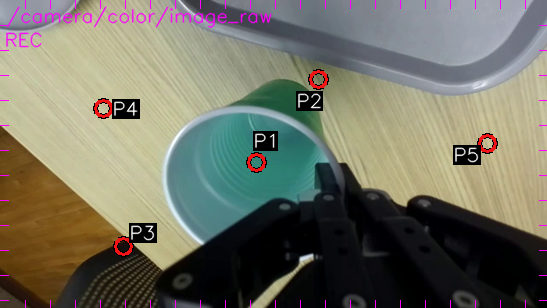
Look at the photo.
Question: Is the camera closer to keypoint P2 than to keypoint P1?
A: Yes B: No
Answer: B: No

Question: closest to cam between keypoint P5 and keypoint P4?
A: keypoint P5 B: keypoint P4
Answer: A: keypoint P5

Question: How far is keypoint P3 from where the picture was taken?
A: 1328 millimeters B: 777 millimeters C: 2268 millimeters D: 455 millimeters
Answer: B: 777 millimeters

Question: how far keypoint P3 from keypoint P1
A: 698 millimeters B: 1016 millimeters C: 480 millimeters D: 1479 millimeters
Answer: A: 698 millimeters

